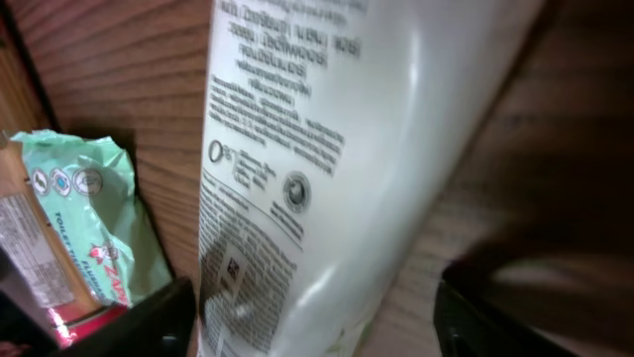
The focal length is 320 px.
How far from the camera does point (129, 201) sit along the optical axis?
0.17 m

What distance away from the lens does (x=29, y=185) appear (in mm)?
189

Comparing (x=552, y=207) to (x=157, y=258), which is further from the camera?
(x=157, y=258)

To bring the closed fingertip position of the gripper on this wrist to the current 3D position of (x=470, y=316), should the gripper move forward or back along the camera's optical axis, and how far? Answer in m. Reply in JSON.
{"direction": "back", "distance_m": 0.021}

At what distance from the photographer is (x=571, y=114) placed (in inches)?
2.56

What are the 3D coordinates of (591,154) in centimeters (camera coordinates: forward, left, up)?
(6.6, -5.7, 0.5)

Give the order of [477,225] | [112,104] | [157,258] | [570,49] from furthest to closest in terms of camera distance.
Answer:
[157,258], [112,104], [477,225], [570,49]

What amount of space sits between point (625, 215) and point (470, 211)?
0.03 meters

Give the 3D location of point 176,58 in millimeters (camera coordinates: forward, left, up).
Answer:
(120, 51, 45)

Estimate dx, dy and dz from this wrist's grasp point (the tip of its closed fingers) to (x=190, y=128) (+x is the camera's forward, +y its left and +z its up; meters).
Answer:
(0.036, 0.050, 0.055)

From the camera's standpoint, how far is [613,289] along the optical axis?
7.3cm

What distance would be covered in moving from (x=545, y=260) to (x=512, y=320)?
0.070ft

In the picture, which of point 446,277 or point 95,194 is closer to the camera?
point 446,277

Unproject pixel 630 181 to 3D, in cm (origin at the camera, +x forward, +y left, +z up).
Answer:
(6.4, -6.4, -0.1)

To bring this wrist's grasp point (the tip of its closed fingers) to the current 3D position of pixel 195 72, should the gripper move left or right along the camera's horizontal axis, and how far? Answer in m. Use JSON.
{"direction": "left", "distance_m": 0.043}

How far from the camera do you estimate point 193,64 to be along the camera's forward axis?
116 millimetres

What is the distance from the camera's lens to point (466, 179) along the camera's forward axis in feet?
0.27

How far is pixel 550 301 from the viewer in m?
0.08

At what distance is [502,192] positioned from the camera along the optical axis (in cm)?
7.7

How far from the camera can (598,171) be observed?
0.07 metres

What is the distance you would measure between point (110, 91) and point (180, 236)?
79 mm

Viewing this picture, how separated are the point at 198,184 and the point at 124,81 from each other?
2.26 inches

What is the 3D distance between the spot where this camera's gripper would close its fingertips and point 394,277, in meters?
0.03

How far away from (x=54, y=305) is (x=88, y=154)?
134 mm

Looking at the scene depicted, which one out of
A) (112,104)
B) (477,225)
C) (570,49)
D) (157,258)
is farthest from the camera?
(157,258)
